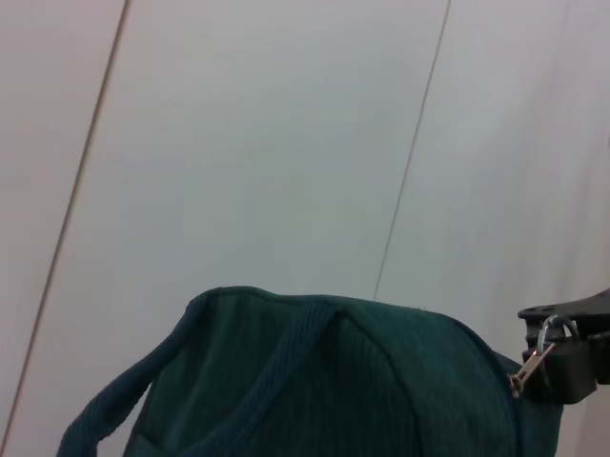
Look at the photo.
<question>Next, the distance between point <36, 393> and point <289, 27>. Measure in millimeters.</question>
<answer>~334 mm</answer>
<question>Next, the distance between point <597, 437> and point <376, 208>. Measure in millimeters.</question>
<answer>~1095 mm</answer>
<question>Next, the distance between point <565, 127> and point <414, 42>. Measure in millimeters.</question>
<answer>~467 mm</answer>
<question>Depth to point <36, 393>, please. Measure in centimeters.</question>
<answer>37.7 cm or so.</answer>
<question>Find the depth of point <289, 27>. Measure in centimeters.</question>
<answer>About 48.1 cm.</answer>
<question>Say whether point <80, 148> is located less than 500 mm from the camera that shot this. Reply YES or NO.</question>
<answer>YES.</answer>
